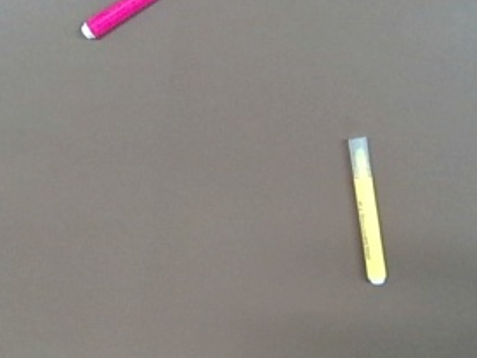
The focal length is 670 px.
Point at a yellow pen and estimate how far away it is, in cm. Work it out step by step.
Pixel: (358, 145)
Edges: (357, 137), (378, 283)
Apparent span = sqrt((378 - 357)^2 + (283 - 137)^2) = 148 px
True span ≈ 13.4 cm
Depth = focal length * true span / apparent span = 670 * 13.4 / 148 = 60.7 cm
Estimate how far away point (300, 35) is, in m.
0.566
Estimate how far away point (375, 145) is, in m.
0.582
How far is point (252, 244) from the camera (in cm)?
60.3
